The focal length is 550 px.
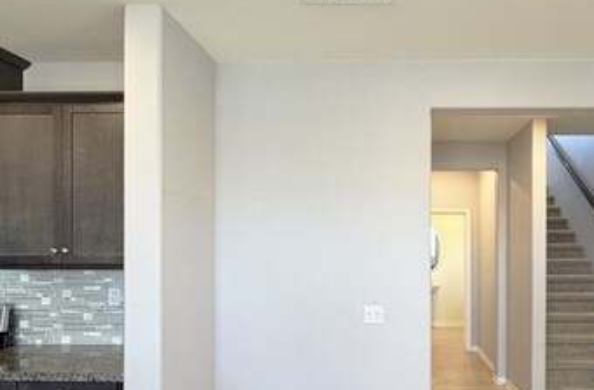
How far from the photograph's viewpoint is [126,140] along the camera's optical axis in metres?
2.73

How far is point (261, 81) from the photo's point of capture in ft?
11.6

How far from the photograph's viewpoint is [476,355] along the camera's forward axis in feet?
24.8

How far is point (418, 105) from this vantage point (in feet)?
11.1

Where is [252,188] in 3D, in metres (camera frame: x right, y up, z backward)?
(-0.26, 0.03, -3.46)

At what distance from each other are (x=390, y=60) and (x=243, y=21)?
94 cm

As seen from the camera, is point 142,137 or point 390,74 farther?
point 390,74

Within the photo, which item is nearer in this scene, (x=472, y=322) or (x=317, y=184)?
(x=317, y=184)

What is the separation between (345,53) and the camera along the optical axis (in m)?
3.33

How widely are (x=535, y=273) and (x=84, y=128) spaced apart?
3.92m

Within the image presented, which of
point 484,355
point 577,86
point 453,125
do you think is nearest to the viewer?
point 577,86

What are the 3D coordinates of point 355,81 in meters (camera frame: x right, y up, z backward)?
(0.37, 0.68, -3.44)

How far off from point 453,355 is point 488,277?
150cm

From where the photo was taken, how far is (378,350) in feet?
10.7

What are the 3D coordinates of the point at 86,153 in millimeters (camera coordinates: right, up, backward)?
(-1100, 206, -3139)

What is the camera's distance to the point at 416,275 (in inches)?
128

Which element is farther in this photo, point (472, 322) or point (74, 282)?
point (472, 322)

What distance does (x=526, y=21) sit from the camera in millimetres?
2785

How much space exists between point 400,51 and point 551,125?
2.83m

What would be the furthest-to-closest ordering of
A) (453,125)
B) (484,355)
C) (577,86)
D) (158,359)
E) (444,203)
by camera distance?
(444,203) → (484,355) → (453,125) → (577,86) → (158,359)

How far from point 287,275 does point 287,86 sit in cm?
115

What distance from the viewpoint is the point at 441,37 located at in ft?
9.93

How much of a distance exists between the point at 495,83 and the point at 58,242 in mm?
2656
